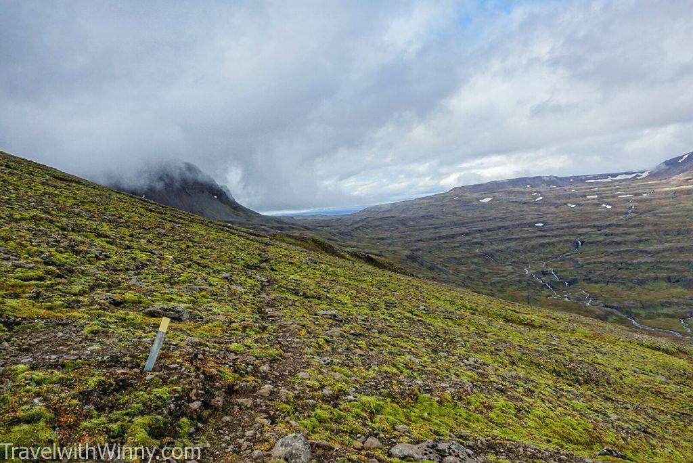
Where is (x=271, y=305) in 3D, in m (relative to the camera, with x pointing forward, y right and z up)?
(21.75, -5.35, -5.25)

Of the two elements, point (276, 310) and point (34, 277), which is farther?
point (276, 310)

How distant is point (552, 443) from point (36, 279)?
2383cm

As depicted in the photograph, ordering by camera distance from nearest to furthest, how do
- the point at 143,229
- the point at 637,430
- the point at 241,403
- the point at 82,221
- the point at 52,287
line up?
the point at 241,403 < the point at 52,287 < the point at 637,430 < the point at 82,221 < the point at 143,229

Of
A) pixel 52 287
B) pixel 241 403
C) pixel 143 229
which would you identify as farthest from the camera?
pixel 143 229

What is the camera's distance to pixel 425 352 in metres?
20.4

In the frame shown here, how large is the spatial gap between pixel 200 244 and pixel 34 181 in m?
20.5

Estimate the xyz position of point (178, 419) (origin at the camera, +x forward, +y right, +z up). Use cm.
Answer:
(861, -472, -527)

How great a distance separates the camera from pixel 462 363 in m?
20.0

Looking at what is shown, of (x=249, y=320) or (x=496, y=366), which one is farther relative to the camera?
(x=496, y=366)

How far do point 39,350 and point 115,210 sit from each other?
106 ft

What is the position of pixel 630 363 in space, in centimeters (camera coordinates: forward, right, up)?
(3369, 3115, -1452)

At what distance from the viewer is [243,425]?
9.20 meters

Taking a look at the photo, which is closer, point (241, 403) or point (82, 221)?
point (241, 403)

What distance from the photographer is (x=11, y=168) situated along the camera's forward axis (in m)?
38.8

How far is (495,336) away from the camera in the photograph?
31047 mm

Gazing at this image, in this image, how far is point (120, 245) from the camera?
75.7 feet

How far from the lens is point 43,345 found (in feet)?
31.6

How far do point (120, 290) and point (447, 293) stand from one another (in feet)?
157

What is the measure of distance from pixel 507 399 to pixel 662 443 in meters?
8.62

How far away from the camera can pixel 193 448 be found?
7.91m

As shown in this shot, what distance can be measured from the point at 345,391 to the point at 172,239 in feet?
89.3

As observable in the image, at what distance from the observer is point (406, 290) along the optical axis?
44.2m
